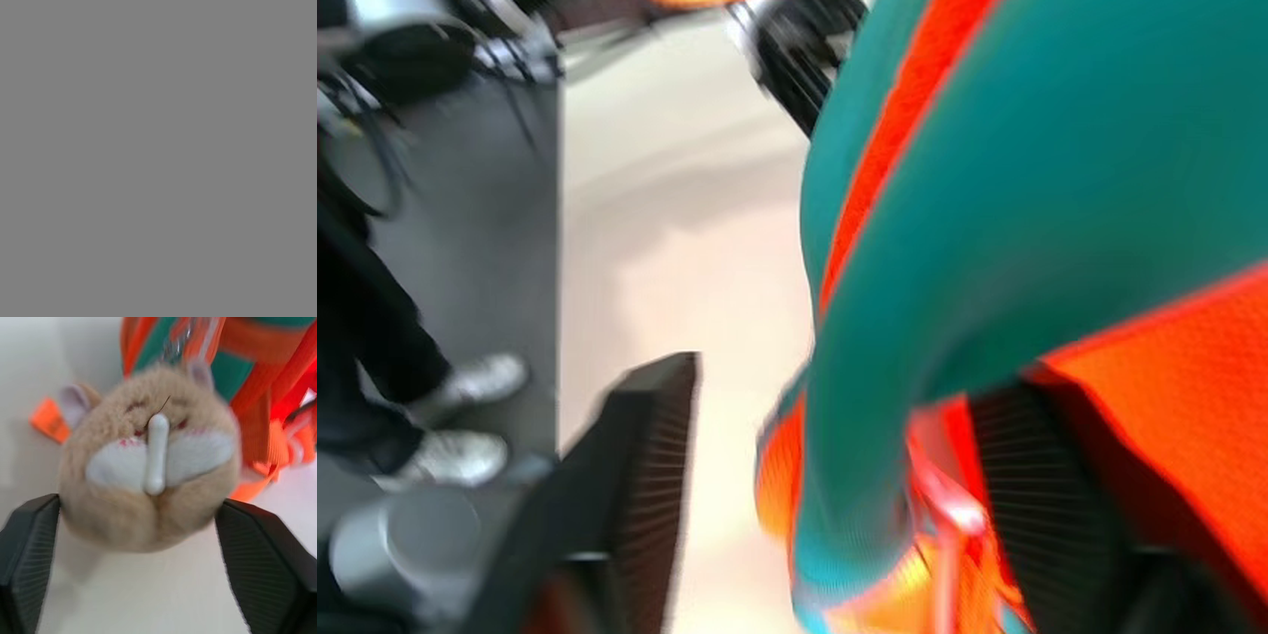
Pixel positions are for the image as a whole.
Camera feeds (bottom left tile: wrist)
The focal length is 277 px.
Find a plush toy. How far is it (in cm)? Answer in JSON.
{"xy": [148, 474], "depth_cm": 8.9}
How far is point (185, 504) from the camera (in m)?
0.090
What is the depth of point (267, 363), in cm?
12.8
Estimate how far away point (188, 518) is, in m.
0.090
